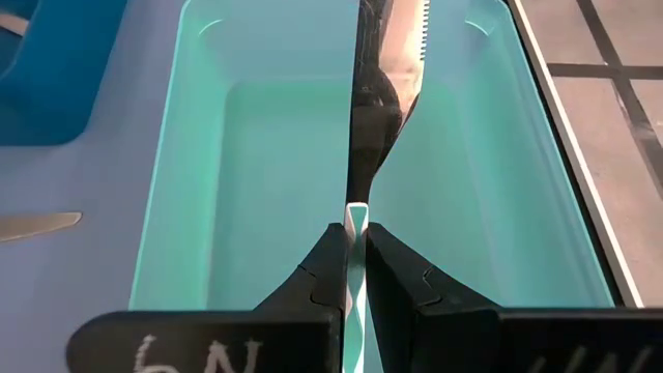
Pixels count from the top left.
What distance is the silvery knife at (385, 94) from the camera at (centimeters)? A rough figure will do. 10 cm
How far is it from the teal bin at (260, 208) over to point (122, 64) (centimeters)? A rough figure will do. 16 cm
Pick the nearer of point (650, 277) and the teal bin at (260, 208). the teal bin at (260, 208)
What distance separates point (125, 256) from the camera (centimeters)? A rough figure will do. 20 cm
